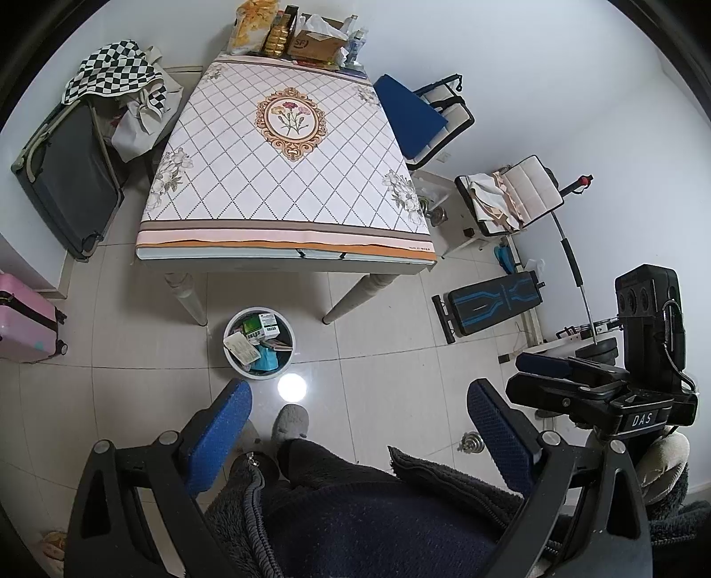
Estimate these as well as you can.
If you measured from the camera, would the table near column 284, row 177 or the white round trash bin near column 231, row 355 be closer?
table
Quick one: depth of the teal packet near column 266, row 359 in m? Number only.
0.890
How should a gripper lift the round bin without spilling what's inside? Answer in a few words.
Grip the rim and keep it upright
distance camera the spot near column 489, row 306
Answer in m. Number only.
1.614
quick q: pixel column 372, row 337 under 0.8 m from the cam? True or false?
False.
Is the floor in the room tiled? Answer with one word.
Yes
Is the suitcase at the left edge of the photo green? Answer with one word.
No
